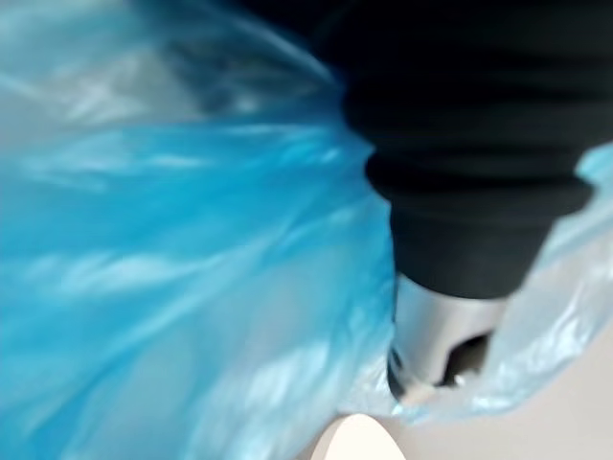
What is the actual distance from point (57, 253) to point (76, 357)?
0.07m

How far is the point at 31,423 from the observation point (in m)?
0.16

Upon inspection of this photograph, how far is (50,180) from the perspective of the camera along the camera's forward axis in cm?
14.7

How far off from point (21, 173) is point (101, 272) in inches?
2.67

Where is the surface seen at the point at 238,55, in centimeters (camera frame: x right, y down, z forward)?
(-4.2, -10.0, 15.8)

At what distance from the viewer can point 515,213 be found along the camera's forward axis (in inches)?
5.83

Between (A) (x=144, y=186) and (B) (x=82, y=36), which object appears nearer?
(B) (x=82, y=36)

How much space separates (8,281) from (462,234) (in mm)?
238

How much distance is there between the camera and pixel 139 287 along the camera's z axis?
7.79 inches

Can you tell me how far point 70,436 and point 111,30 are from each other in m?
0.23

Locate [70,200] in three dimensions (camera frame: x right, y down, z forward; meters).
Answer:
(-0.131, -0.020, 0.155)

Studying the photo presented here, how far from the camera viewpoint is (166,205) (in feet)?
0.66

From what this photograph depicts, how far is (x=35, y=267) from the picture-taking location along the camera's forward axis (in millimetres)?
154

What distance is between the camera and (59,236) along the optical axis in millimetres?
158

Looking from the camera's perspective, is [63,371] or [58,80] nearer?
[58,80]

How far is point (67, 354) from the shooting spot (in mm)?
171

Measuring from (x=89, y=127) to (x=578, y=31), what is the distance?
0.25 metres

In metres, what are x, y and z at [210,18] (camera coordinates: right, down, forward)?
(-0.052, -0.110, 0.146)

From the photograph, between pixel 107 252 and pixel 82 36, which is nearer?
pixel 82 36

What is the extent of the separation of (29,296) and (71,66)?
12.1cm

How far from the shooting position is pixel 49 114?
5.45 inches
